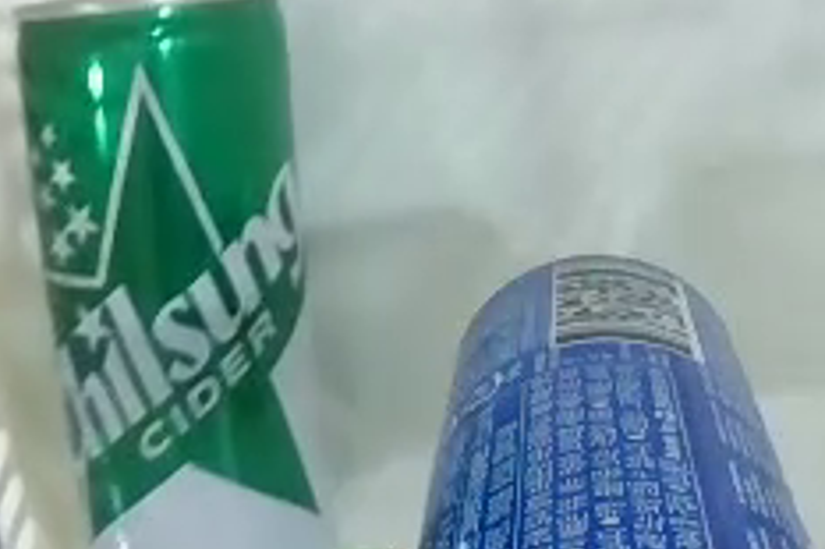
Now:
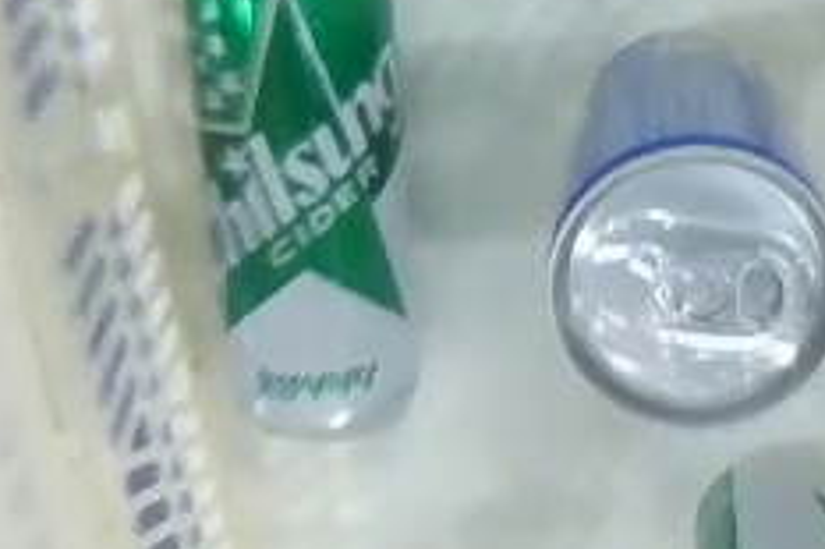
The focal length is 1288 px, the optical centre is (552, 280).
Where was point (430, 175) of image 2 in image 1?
[344, 324]
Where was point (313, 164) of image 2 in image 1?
[190, 325]
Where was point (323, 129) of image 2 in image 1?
[203, 279]
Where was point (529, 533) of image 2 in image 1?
out of view
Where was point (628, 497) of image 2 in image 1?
out of view
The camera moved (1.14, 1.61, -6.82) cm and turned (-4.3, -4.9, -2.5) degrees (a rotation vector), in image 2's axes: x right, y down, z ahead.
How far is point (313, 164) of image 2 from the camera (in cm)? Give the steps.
Match in image 1: (190, 325)
Lens distortion: too large to triangulate
Depth ≈ 30.0 cm
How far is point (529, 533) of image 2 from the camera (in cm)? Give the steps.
Match in image 1: out of view, so can't triangulate
Depth ≈ 38.6 cm
